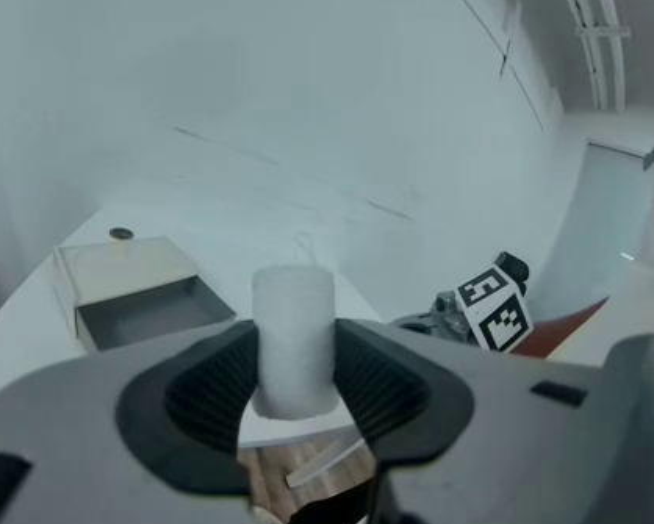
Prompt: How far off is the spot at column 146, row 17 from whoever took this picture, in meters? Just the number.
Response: 0.273

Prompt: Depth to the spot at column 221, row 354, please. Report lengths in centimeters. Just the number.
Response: 8.1

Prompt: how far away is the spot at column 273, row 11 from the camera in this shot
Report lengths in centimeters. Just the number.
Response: 39.6

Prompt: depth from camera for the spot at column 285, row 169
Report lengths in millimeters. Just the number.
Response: 673

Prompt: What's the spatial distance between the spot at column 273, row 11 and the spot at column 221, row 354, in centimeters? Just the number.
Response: 76.7

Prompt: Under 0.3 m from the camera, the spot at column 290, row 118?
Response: No.

